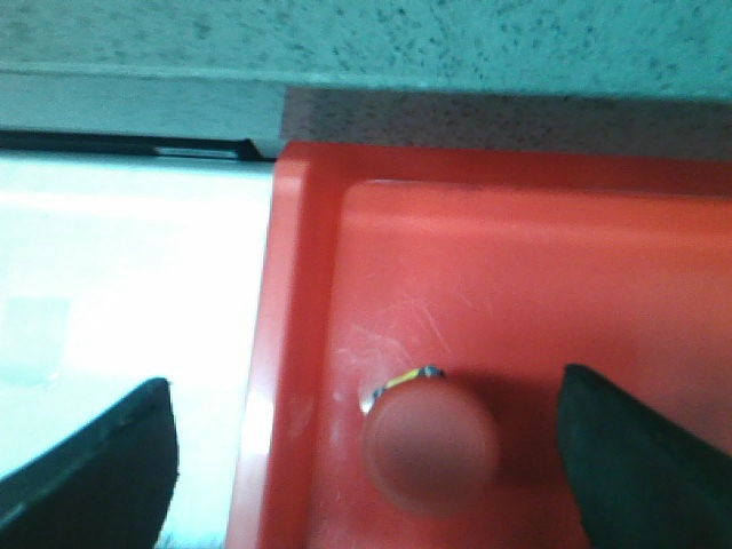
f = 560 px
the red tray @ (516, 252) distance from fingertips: 14.0 cm
